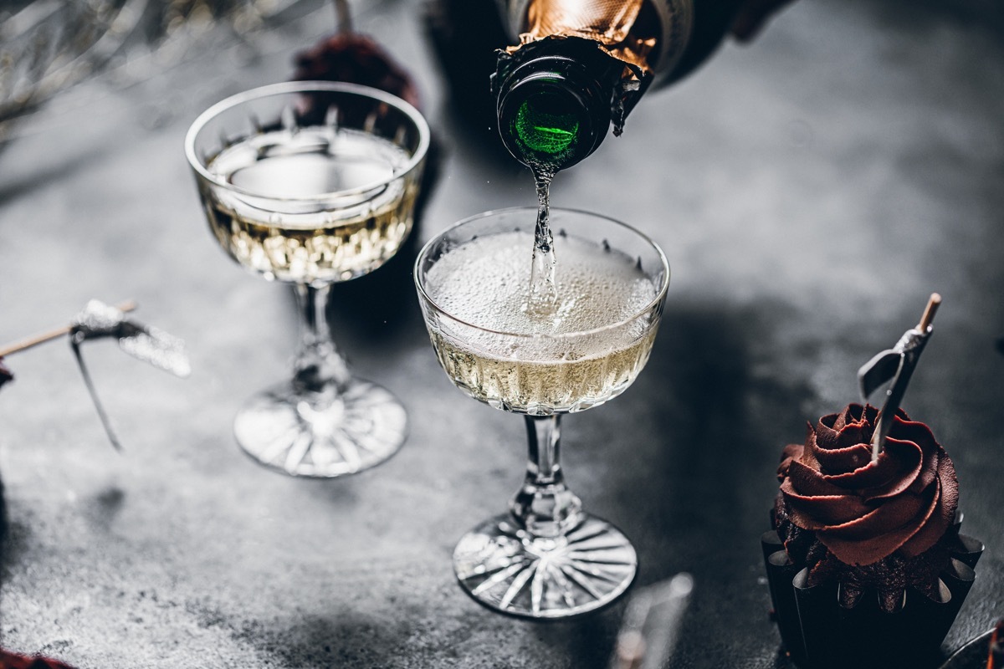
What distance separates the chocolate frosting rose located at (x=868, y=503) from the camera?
57.7 cm
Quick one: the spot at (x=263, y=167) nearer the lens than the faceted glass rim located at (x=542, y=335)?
no
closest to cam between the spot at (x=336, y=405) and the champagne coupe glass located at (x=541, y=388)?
the champagne coupe glass located at (x=541, y=388)
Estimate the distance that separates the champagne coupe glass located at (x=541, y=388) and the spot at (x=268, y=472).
16.0 cm
